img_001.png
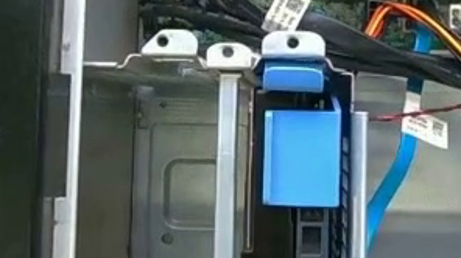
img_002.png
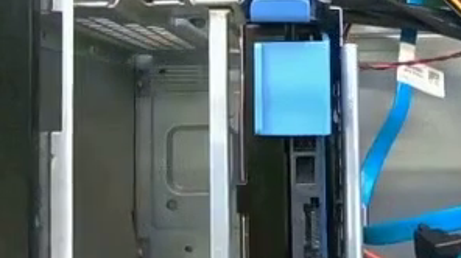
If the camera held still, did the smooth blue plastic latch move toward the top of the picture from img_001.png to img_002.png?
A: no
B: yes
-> B
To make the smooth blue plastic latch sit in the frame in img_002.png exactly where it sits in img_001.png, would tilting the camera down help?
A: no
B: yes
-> A
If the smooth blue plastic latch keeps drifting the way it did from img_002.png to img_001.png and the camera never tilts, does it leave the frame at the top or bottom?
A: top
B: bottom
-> B
